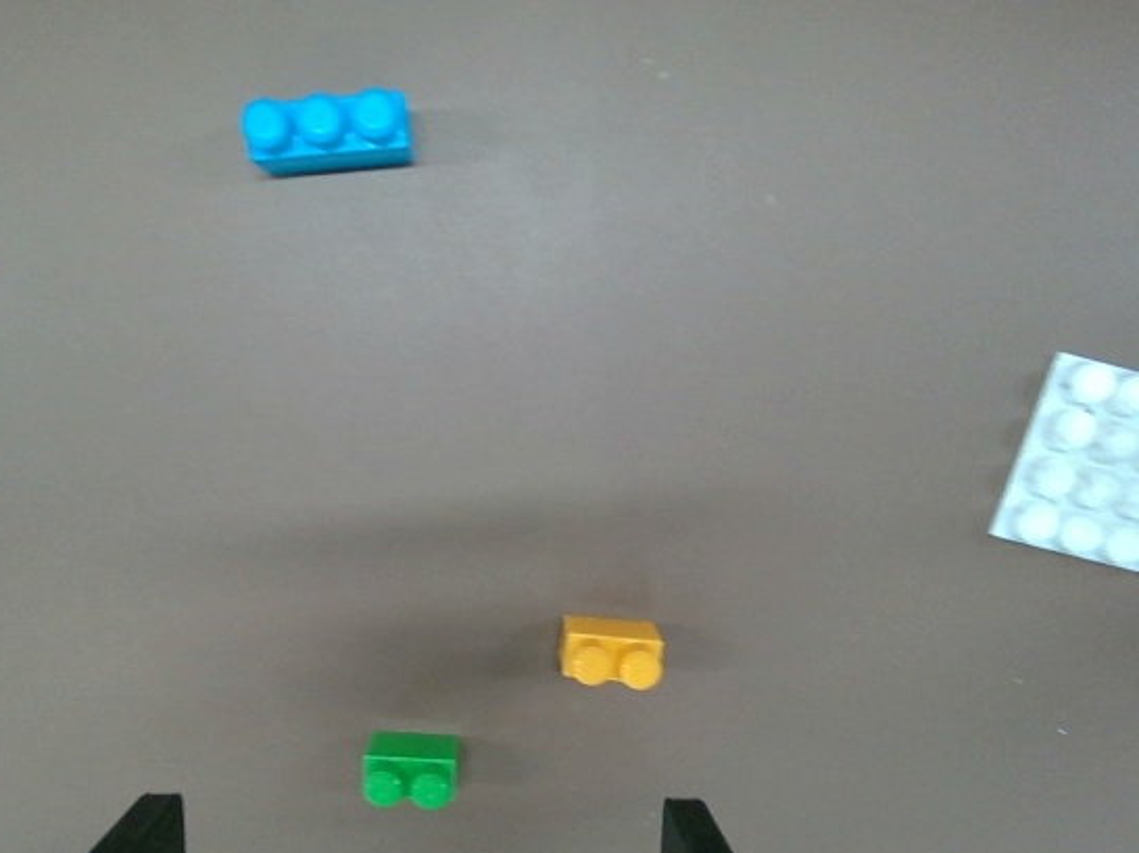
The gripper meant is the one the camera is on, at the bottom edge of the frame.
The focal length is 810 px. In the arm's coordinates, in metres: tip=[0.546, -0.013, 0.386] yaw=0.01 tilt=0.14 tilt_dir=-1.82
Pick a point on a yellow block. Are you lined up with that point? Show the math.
Yellow block: at (603, 651)
Spot straight below the gripper: (482, 475)
Offset right in the picture ≈ 0.078 m
Offset up in the picture ≈ -0.108 m
Picture right, in the arm's axes = (cos(yaw), sin(yaw)) = (cos(0.01), sin(0.01)) = (1.000, 0.010)
Picture up, in the arm's axes = (-sin(yaw), cos(yaw)) = (-0.010, 1.000)
Move = offset right × picture right + offset up × picture up = 0.078 × (1.000, 0.010) + (-0.108) × (-0.010, 1.000) = (0.079, -0.107) m
Target = tip + move = (0.546, -0.013) + (0.079, -0.107) = (0.625, -0.120) m
Distance to move = √(0.079² + (-0.107)²) = 0.133 m
Lined up (within 0.02 m)? 0.133 ≥ 0.02, so no
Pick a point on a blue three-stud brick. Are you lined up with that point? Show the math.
Blue three-stud brick: at (316, 134)
Spot straight below the gripper: (482, 475)
Offset right in the picture ≈ -0.089 m
Offset up in the picture ≈ 0.205 m
Picture right, in the arm's axes = (cos(yaw), sin(yaw)) = (cos(0.01), sin(0.01)) = (1.000, 0.010)
Picture up, in the arm's axes = (-sin(yaw), cos(yaw)) = (-0.010, 1.000)
Move = offset right × picture right + offset up × picture up = -0.089 × (1.000, 0.010) + 0.205 × (-0.010, 1.000) = (-0.091, 0.204) m
Target = tip + move = (0.546, -0.013) + (-0.091, 0.204) = (0.455, 0.191) m
Distance to move = √((-0.091)² + 0.204²) = 0.223 m
Lined up (within 0.02 m)? 0.223 ≥ 0.02, so no
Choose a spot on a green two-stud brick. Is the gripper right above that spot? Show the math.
Green two-stud brick: at (409, 766)
Spot straight below the gripper: (482, 475)
Offset right in the picture ≈ -0.052 m
Offset up in the picture ≈ -0.194 m
Picture right, in the arm's axes = (cos(yaw), sin(yaw)) = (cos(0.01), sin(0.01)) = (1.000, 0.010)
Picture up, in the arm's axes = (-sin(yaw), cos(yaw)) = (-0.010, 1.000)
Move = offset right × picture right + offset up × picture up = -0.052 × (1.000, 0.010) + (-0.194) × (-0.010, 1.000) = (-0.050, -0.195) m
Target = tip + move = (0.546, -0.013) + (-0.050, -0.195) = (0.496, -0.208) m
Distance to move = √((-0.050)² + (-0.195)²) = 0.201 m
Lined up (within 0.02 m)? 0.201 ≥ 0.02, so no
